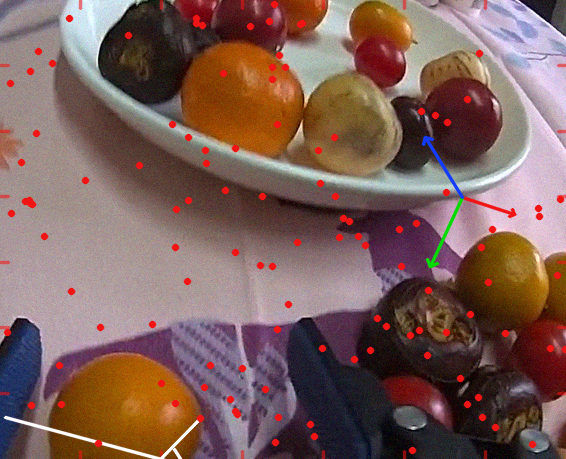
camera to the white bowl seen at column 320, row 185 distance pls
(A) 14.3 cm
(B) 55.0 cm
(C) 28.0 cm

A

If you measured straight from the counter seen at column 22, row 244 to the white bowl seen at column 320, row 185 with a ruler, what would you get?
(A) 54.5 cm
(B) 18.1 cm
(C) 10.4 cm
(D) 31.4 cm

C

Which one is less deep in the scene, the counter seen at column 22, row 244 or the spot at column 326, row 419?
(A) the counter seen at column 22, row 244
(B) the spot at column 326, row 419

B

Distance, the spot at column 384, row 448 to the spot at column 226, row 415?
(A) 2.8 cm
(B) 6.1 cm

B

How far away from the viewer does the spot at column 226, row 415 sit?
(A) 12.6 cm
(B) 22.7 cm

A

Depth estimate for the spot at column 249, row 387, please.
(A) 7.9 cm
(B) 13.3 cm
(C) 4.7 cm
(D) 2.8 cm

B

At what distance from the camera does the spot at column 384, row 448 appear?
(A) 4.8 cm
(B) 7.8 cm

B

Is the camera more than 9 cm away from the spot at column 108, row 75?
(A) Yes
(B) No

A

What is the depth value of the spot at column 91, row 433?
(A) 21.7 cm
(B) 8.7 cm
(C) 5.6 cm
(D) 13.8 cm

B

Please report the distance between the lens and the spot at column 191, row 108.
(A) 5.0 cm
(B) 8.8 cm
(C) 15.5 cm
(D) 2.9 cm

C

